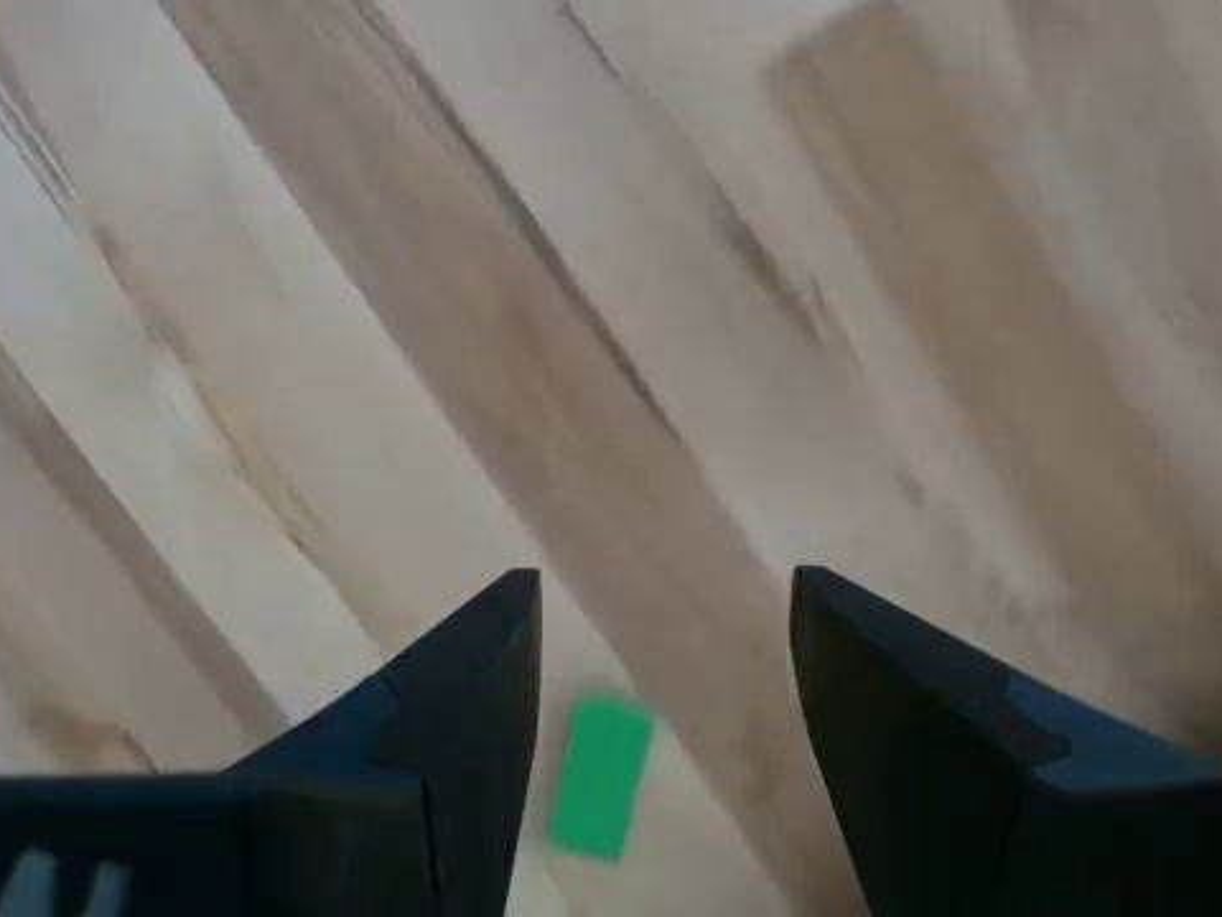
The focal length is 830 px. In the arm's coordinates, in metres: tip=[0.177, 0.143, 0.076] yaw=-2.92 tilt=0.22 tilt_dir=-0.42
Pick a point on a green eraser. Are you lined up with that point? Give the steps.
Green eraser: pixel (599, 775)
Going straight down, the gripper lands at: (712, 457)
Offset right in the image ≈ -0.026 m
Offset up in the image ≈ -0.084 m
Image right, in the arm's axes = (cos(yaw), sin(yaw)) = (cos(-2.92), sin(-2.92)) = (-0.976, -0.220)
Image up, in the arm's axes = (-sin(yaw), cos(yaw)) = (0.220, -0.976)
Move = offset right * image right + offset up * image up = -0.026 * (-0.976, -0.220) + (-0.084) * (0.220, -0.976) = (0.007, 0.088) m
Target = tip + move = (0.177, 0.143) + (0.007, 0.088) = (0.184, 0.231) m
Length of the move = sqrt(0.007^2 + 0.088^2) = 0.088 m
Lined up (within 0.02 m)? 0.088 >= 0.02, so no
